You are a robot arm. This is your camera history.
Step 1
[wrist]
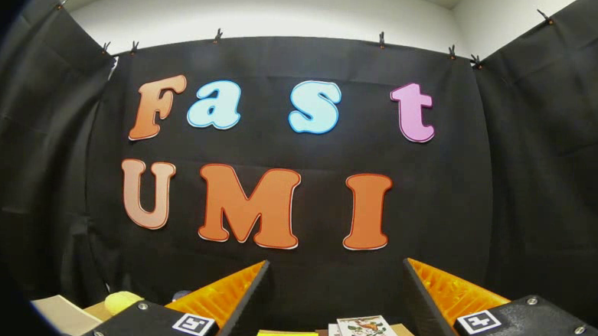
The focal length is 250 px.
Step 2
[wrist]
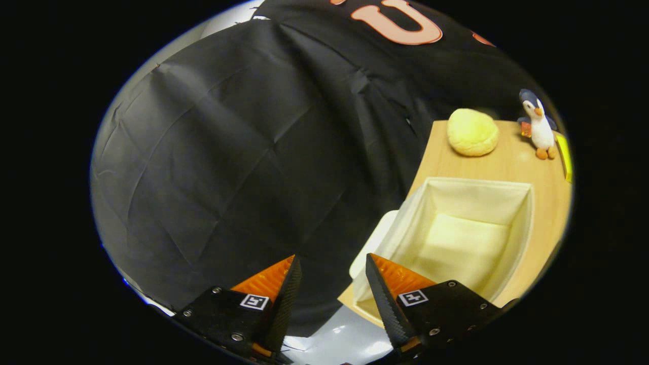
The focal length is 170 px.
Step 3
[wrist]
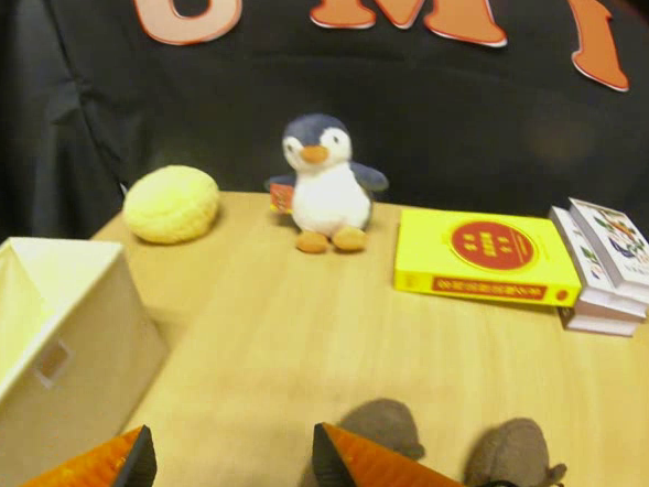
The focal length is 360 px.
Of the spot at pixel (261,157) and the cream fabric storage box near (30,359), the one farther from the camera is the spot at pixel (261,157).
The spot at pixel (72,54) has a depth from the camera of 71 cm.
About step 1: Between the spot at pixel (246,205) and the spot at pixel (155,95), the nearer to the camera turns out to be the spot at pixel (246,205).
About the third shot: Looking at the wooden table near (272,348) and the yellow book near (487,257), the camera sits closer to the wooden table.
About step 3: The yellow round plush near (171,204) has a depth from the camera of 53 cm.
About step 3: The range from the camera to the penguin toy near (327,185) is 54 cm.
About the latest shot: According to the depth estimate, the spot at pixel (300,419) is 31 cm from the camera.
